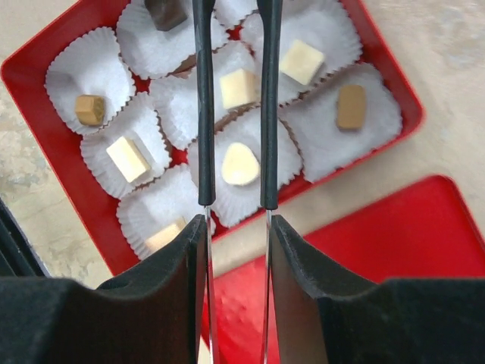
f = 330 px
The red box at x=112, y=246 sits toward which compass direction, west or east, if this photo was taken with the camera level and looking north? Answer: West.
If a person looks straight into the lens, is the chocolate at x=170, y=20 on their right side relative to the red lid at x=411, y=236? Answer: Yes.
Suppose the red lid at x=411, y=236 and the chocolate at x=170, y=20 switched positions. On which side of the red lid at x=411, y=236 would the chocolate at x=170, y=20 then be, left or right? Answer: Right.
Which side of the frame, left or right, holds the red box at x=112, y=246? Answer: Left.
